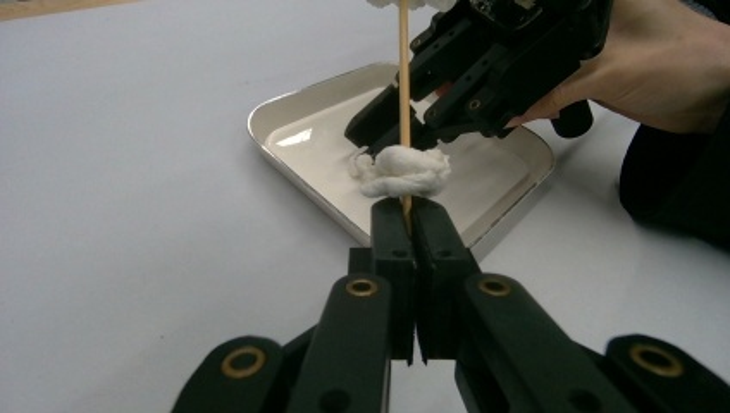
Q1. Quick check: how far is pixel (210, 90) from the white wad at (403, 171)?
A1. About 22.3 cm

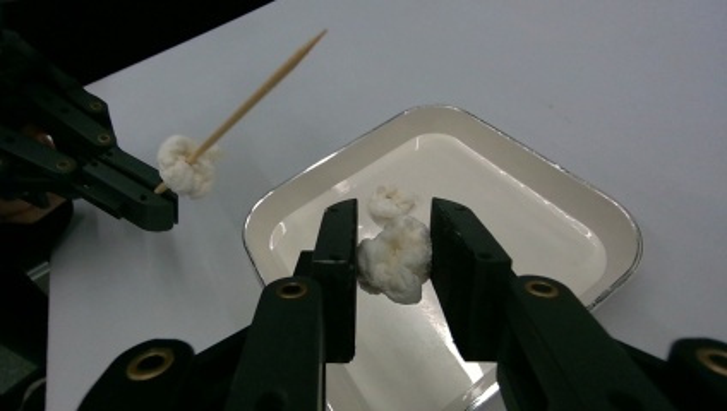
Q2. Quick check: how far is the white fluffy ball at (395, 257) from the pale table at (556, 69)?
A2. About 24.2 cm

